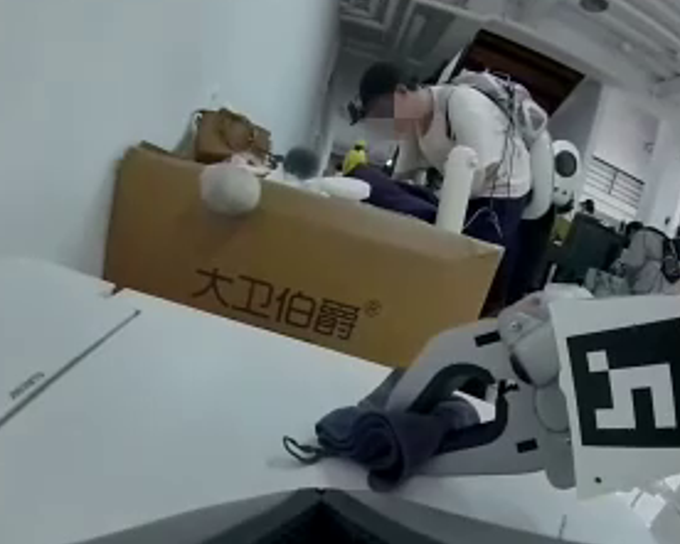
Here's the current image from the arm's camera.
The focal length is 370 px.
Q: Check whether pixel column 358, row 33 lies at a greater depth than pixel column 459, row 6.
A: Yes.
Q: Work out how far pixel column 314, row 321 is from pixel column 459, row 6.
A: 381.9 cm.
Q: How far off is pixel column 250, row 52 from whoever took this picture?
A: 134.8 cm.
Q: Is pixel column 153, row 503 more remote from the camera than pixel column 476, row 360?
A: No.
